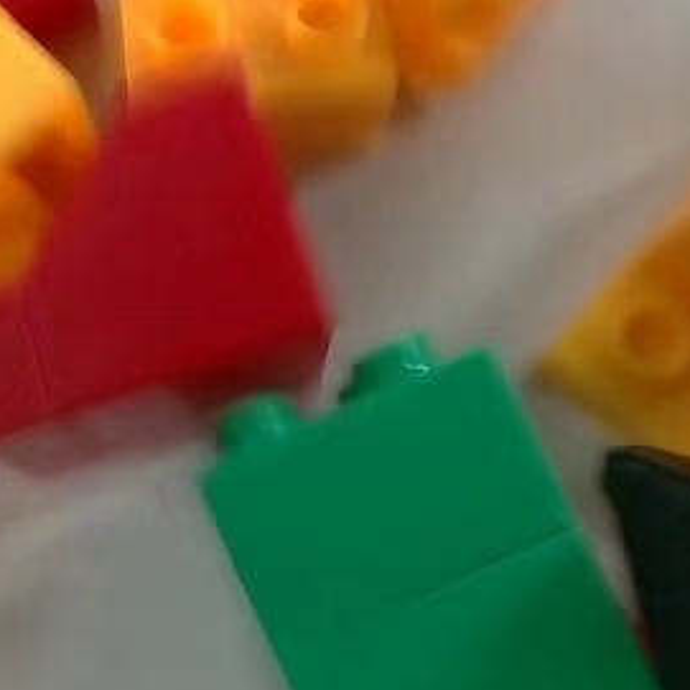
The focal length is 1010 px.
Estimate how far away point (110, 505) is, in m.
0.114
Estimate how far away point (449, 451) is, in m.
0.092
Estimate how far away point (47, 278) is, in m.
0.095
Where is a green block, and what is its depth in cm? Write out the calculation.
Position in the image: (451, 635)
Edges: (274, 643), (568, 507)
Size in pixels = sqrt((568 - 274)^2 + (643 - 507)^2) = 324 px
Physical size ≈ 2.9 cm
Depth = focal length * physical size / size in pixels = 1010 * 2.9 / 324 = 9.0 cm
